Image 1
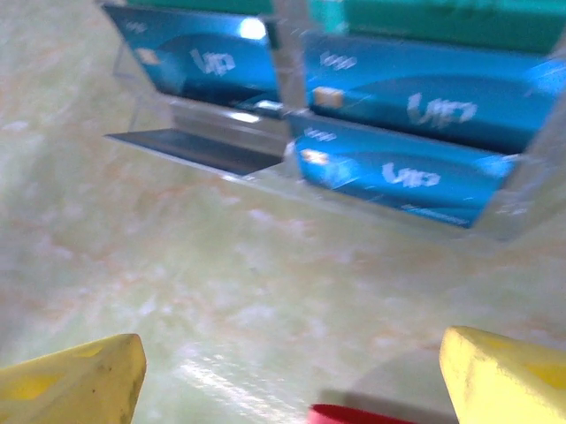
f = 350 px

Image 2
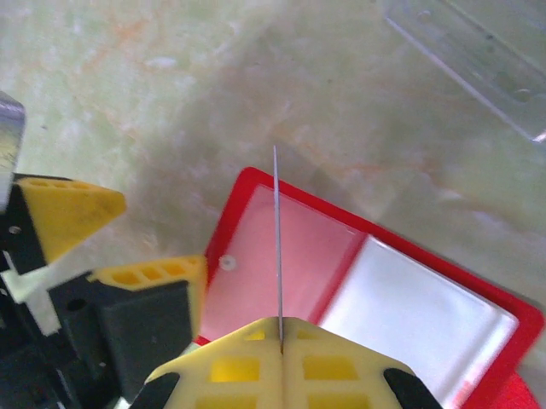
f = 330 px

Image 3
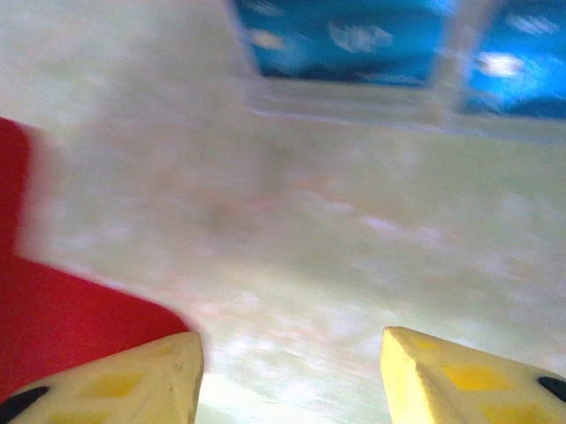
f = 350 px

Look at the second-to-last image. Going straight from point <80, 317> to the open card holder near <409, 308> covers 14.6 cm.
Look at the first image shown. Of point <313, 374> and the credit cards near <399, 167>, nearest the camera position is the credit cards near <399, 167>.
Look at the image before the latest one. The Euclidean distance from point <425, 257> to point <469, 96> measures 8.2 cm.
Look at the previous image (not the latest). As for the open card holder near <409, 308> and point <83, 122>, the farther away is point <83, 122>.
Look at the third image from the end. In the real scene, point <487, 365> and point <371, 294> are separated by 9.9 cm, point to point.
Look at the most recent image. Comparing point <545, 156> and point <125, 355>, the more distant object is point <545, 156>.
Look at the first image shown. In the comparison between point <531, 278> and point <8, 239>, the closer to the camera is point <531, 278>.
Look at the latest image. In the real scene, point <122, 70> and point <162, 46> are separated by 2.9 cm, point to point.
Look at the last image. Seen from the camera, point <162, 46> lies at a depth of 20.5 cm.
